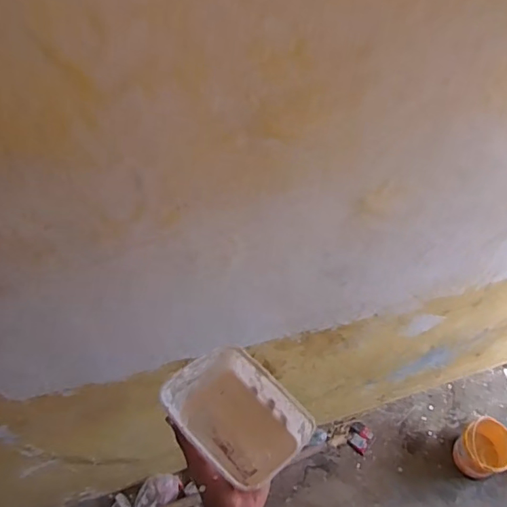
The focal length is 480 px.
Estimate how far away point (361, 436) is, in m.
1.680
